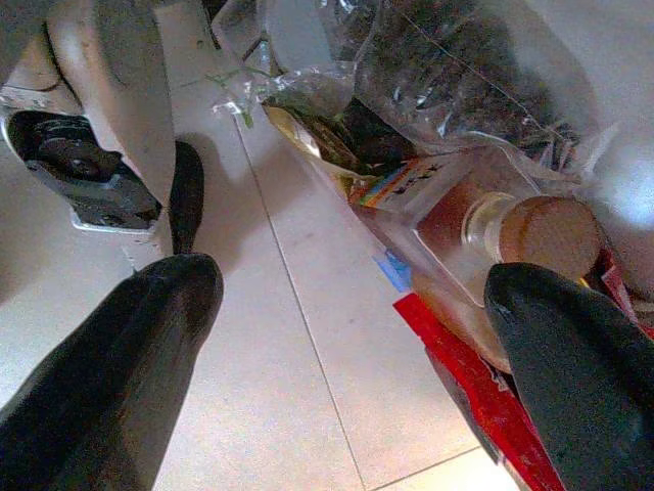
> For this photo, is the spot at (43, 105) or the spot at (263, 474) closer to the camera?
the spot at (43, 105)
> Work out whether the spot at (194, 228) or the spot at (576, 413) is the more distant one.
the spot at (194, 228)
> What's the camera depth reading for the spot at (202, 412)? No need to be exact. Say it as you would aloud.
fifty-nine centimetres
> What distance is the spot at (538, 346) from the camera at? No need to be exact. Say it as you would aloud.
eight centimetres
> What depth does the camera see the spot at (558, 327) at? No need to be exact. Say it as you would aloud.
seven centimetres
